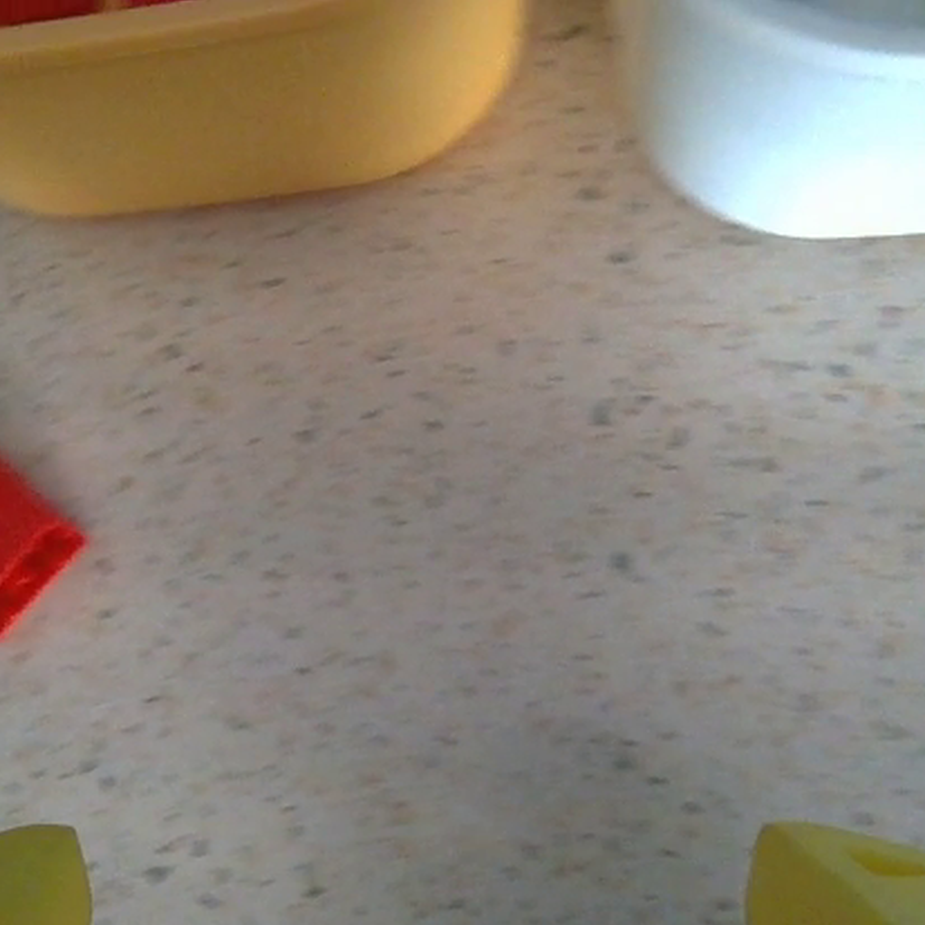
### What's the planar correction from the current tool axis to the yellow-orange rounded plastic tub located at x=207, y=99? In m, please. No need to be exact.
0.04 m left / 0.07 m up

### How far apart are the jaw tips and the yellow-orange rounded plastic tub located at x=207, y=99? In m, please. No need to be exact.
approx. 0.14 m

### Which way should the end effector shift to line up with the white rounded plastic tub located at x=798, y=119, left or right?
right

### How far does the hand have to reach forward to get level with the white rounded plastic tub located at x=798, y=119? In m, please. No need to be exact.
approx. 0.08 m

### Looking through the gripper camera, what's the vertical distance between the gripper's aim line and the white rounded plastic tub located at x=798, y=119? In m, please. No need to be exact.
0.07 m up

